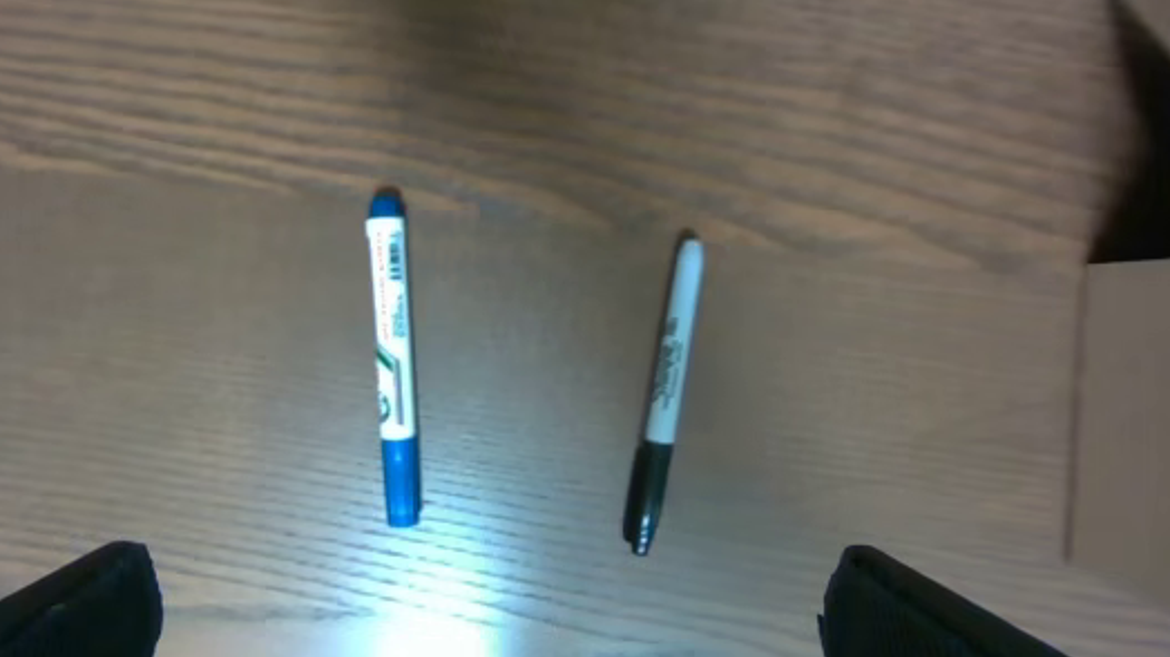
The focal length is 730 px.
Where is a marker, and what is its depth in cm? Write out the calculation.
Position in the image: (686, 282)
Edges: (634, 554), (696, 240)
Apparent span = √((696 − 634)² + (554 − 240)²) = 320 px
Physical span ≈ 13.8 cm
Distance from the camera = focal length × physical span ÷ apparent span = 730 × 13.8 ÷ 320 = 31.5 cm
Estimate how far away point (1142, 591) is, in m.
0.281
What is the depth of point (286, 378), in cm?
32.2
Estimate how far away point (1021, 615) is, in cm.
32.1
